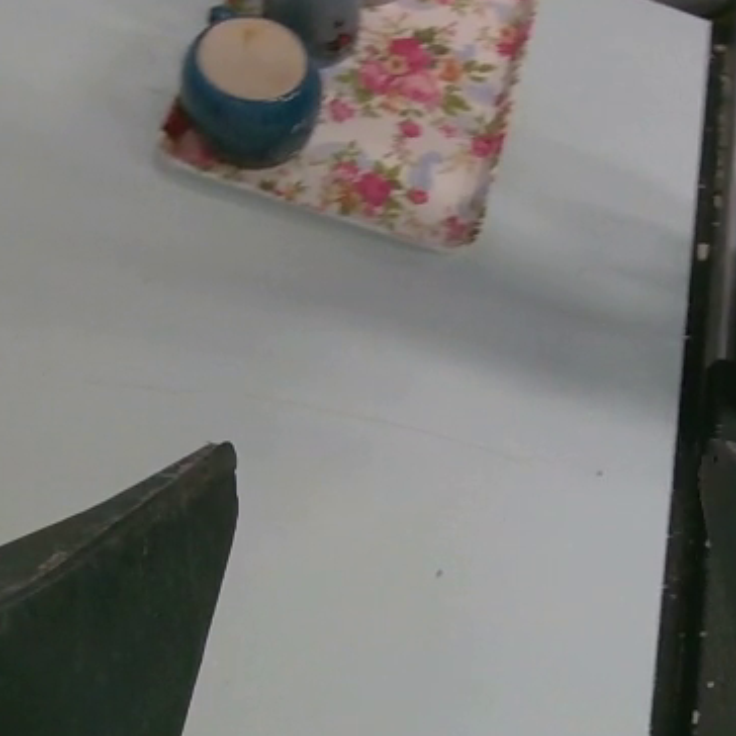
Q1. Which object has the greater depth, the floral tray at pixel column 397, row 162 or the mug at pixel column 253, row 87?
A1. The floral tray

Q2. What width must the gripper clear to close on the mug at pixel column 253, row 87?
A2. 8.0 cm

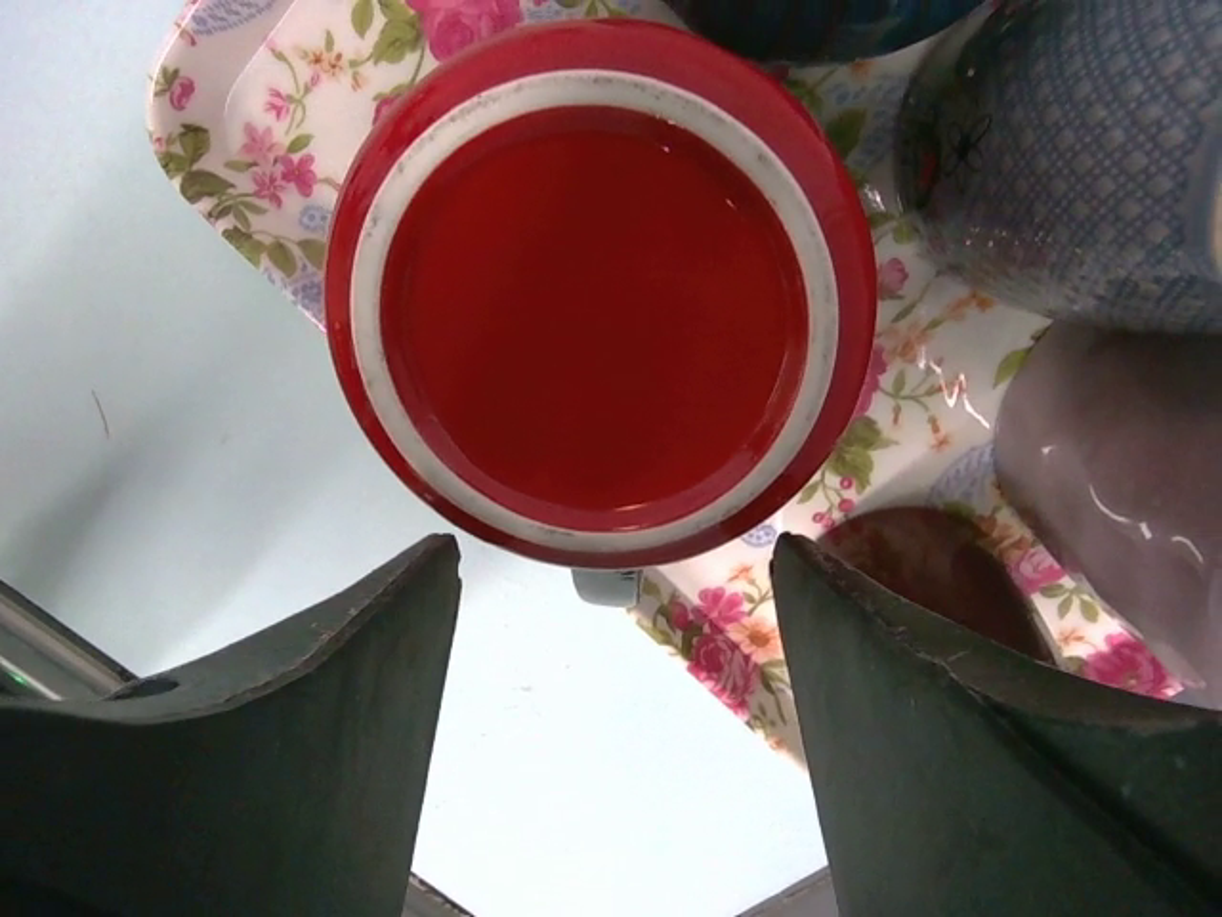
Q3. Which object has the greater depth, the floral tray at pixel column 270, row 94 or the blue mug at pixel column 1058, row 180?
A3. The floral tray

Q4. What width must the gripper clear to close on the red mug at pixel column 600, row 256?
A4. 7.9 cm

